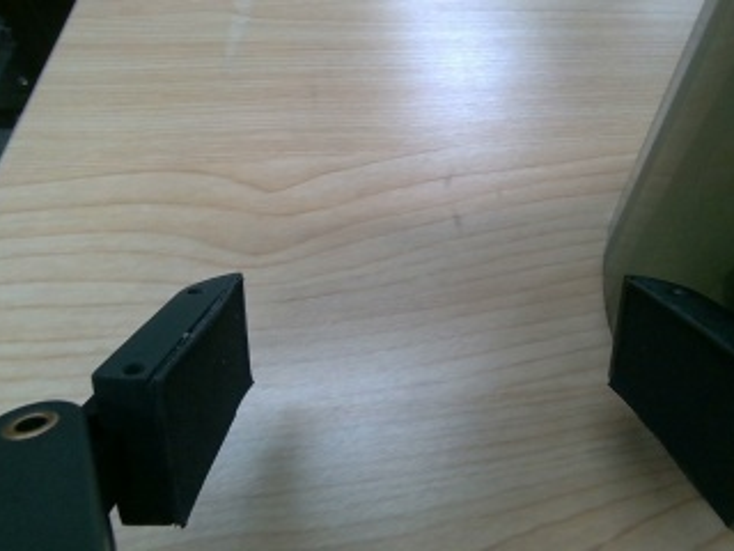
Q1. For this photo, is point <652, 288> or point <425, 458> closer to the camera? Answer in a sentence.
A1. Comparing point <652, 288> with point <425, 458>, the nearer to the camera is point <652, 288>.

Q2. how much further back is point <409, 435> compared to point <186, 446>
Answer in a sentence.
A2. The depth of point <409, 435> exceeds that of point <186, 446> by 4.7 centimetres.

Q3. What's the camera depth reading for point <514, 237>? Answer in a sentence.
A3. From where the picture was taken, point <514, 237> is about 15.0 centimetres away.

